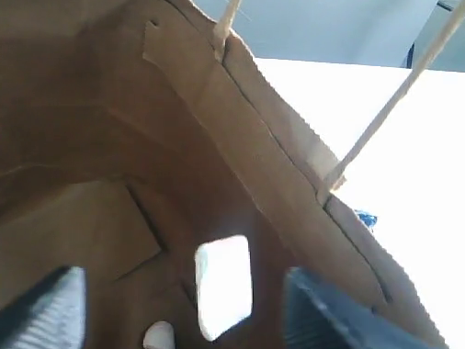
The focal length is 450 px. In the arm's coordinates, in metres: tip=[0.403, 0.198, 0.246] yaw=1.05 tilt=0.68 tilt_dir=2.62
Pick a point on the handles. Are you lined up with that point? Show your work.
Handles: at (413, 82)
Spot straight below the gripper: (169, 338)
Error right in the picture ≈ 0.057 m
Error up in the picture ≈ 0.060 m
Picture right, in the arm's axes = (cos(yaw), sin(yaw)) = (cos(1.05), sin(1.05)) = (0.498, 0.867)
Picture up, in the arm's axes = (-sin(yaw), cos(yaw)) = (-0.867, 0.498)
Move = error right · picture right + error up · picture up = 0.057 · (0.498, 0.867) + 0.060 · (-0.867, 0.498) = (-0.024, 0.079) m
Target = tip + move = (0.403, 0.198) + (-0.024, 0.079) = (0.379, 0.277) m
Length of the move = √((-0.024)² + 0.079²) = 0.083 m
Lined up (within 0.02 m)? 0.083 ≥ 0.02, so no
